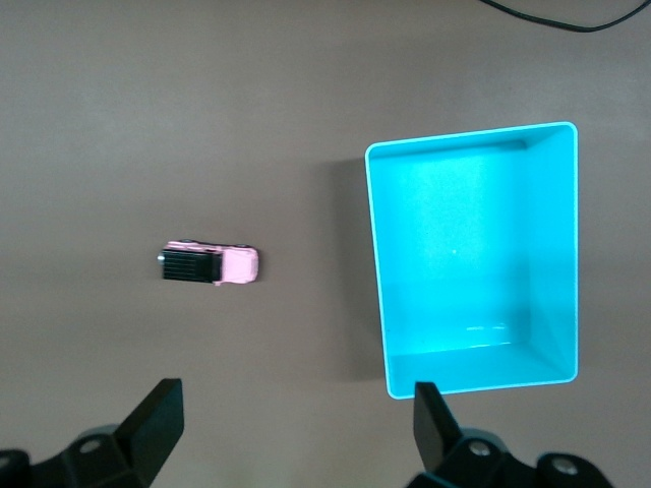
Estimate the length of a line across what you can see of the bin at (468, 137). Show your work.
Real size ≈ 25.3 cm
Edges: (376, 270), (578, 251)
Size in the image = √((578 - 376)² + (270 - 251)²) = 203 px
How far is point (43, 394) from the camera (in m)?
0.61
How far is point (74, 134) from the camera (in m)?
0.55
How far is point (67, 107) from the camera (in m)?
0.54
